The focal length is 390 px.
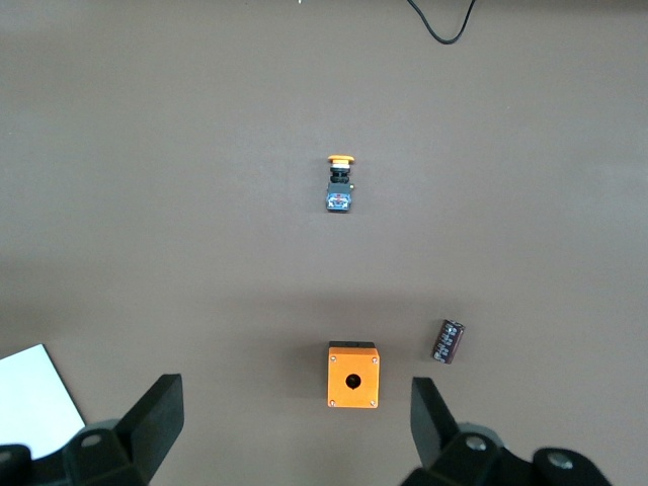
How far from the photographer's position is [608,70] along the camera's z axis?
586 mm

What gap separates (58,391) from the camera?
61.1cm

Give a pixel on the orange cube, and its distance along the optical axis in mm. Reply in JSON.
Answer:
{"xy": [352, 375], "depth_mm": 567}

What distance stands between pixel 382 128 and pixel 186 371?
1.613 feet

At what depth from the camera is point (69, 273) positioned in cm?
61.9

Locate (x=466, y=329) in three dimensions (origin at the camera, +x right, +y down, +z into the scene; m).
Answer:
(0.220, 0.134, 0.617)

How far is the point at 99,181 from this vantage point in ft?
1.995

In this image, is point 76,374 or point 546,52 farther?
point 76,374

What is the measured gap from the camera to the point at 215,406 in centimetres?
63.0

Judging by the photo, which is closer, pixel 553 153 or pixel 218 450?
pixel 553 153

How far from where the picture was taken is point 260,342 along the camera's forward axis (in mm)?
622

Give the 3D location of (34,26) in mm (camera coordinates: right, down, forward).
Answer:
(-444, -332, 593)

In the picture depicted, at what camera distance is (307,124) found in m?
0.598

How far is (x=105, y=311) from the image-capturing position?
0.622 meters

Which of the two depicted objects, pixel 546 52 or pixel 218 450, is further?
pixel 218 450

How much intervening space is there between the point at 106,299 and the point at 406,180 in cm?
50.8

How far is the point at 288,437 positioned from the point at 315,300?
23.1 centimetres

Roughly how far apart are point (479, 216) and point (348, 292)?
23.4 centimetres
